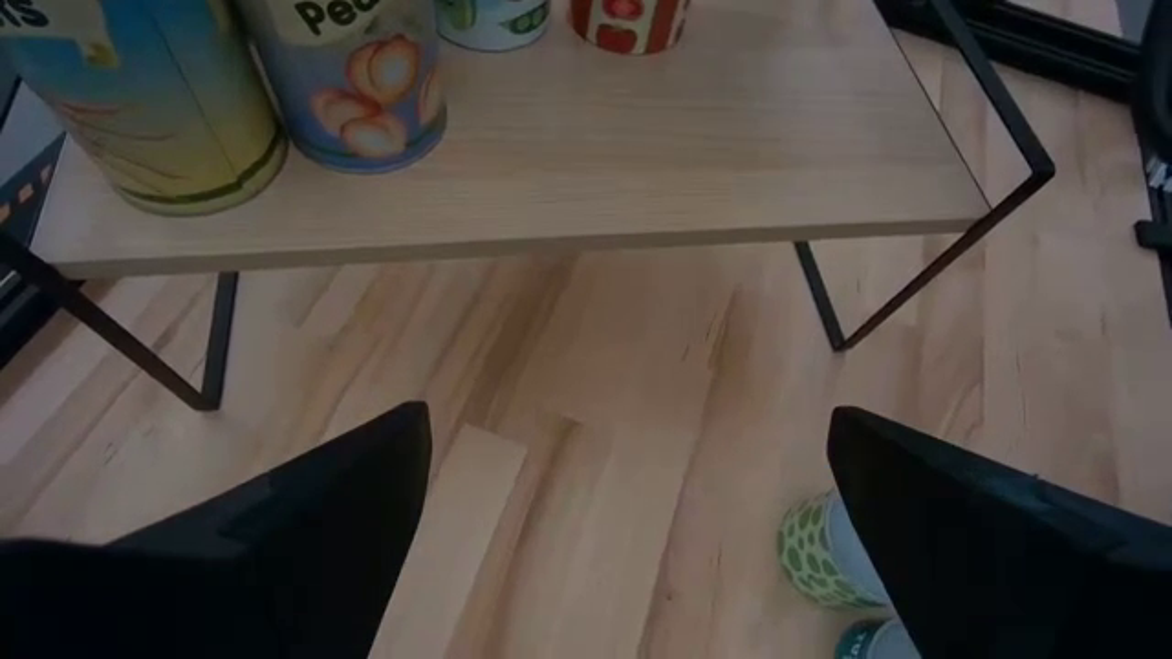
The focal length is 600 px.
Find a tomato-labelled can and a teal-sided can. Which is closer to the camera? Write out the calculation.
Tomato-labelled can: at (645, 33), depth ≈ 29.5 cm
Teal-sided can: at (348, 48), depth ≈ 19.6 cm
Comparison: 19.6 < 29.5
Closer to the camera: teal-sided can
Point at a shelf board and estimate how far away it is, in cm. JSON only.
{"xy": [759, 136], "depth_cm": 28.6}
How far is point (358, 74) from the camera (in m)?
0.205
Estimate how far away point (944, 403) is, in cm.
40.2
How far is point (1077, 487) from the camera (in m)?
0.385
